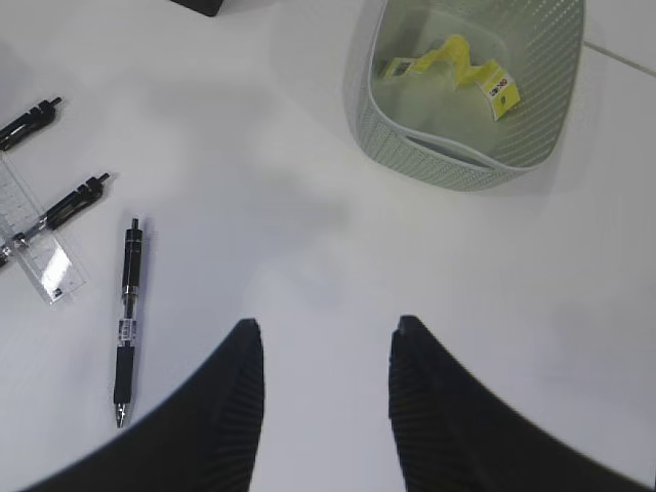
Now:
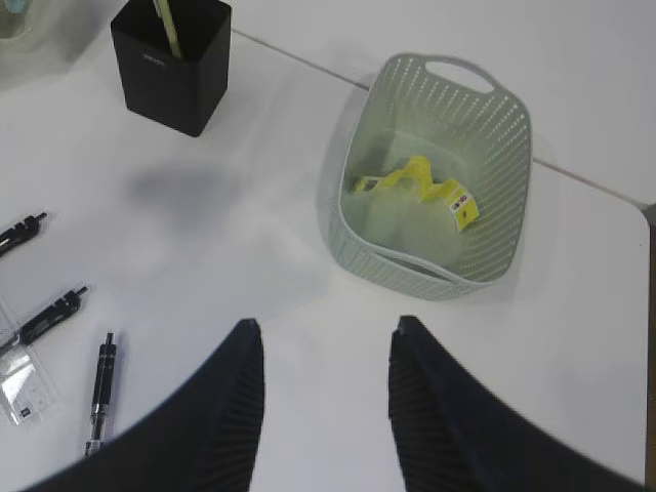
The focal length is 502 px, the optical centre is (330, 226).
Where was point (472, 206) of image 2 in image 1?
[512, 91]
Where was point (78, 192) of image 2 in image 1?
[92, 74]
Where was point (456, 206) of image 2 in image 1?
[494, 92]
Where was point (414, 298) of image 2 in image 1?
[445, 190]
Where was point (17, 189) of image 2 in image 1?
[30, 70]
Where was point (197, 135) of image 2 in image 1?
[214, 14]
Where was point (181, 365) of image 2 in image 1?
[208, 251]
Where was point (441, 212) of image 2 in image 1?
[477, 98]
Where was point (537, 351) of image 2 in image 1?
[571, 244]
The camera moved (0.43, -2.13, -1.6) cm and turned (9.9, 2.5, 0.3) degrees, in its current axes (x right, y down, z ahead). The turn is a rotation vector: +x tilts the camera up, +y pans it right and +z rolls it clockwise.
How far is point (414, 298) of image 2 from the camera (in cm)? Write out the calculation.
Match in image 1: (445, 190)
Lens distortion: small
Corrected for the turn = (445, 190) rotated by (-9.9, -2.5, -0.3) degrees = (422, 276)
Parallax in y = 276 - 298 = -22 px
Pixels from centre = 276 - 226 = 50 px
Depth = (focal length * move down - pixels from centre * move ahead) / parallax = (502 * (-2.13) - 50 * (-1.6)) / (-22) = (-1069.26 - (-80)) / (-22) = -989.26 / (-22) = 45.0 cm
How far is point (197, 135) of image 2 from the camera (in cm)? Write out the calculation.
Match in image 1: (214, 14)
Lens distortion: small
Corrected for the turn = (214, 14) rotated by (-9.9, -2.5, -0.3) degrees = (197, 109)
Parallax in y = 109 - 135 = -26 px
Pixels from centre = 109 - 226 = -117 px
Depth = (focal length * move down - pixels from centre * move ahead) / parallax = (502 * (-2.13) - (-117) * (-1.6)) / (-26) = (-1069.26 - 187.2) / (-26) = -1256.46 / (-26) = 48.3 cm
